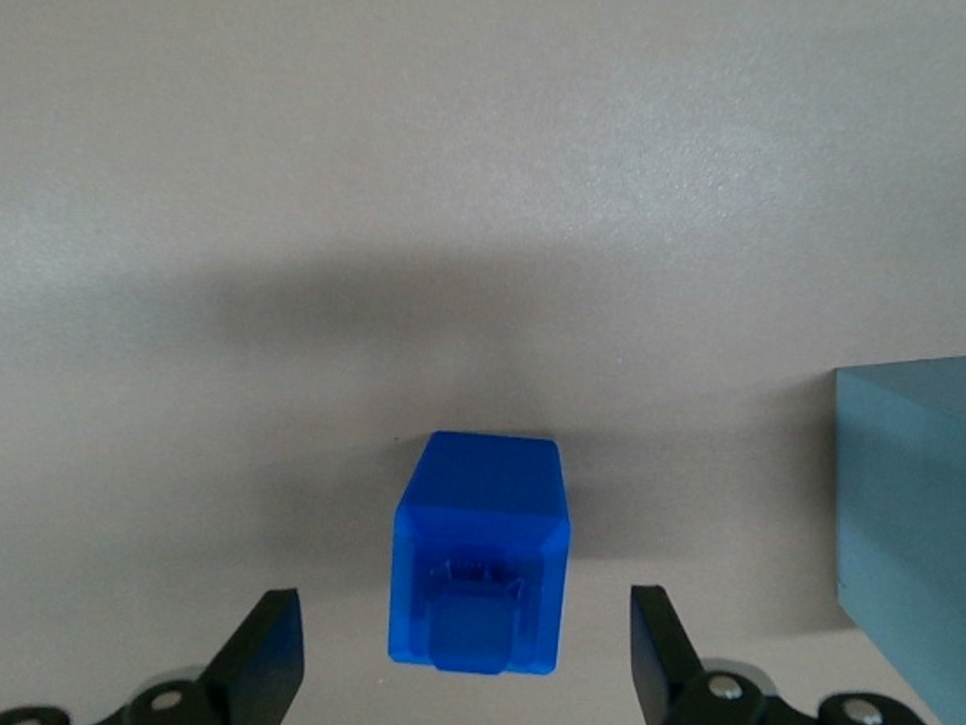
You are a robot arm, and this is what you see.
> Keeping the camera still, which direction would the light gray plastic cube at pixel column 961, row 542 have to move to be centred left-to-right in the image? Answer left or right.
left
> the spot where the blue block at pixel column 482, row 572 is: what camera-relative move (left/right, up/down, forward/back) gets the light gray plastic cube at pixel column 961, row 542 there? Report lengths in centimetres.
left by 12 centimetres, down by 1 centimetre and forward by 0 centimetres
